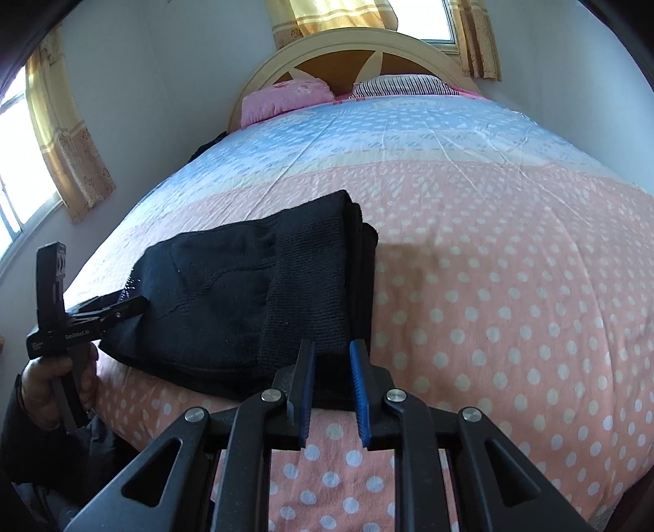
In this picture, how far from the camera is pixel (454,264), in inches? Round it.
7
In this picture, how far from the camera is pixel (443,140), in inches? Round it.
16
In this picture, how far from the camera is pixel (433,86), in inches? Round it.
40
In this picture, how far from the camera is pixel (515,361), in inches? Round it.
5
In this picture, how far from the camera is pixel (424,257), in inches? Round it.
8
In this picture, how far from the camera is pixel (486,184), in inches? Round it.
10
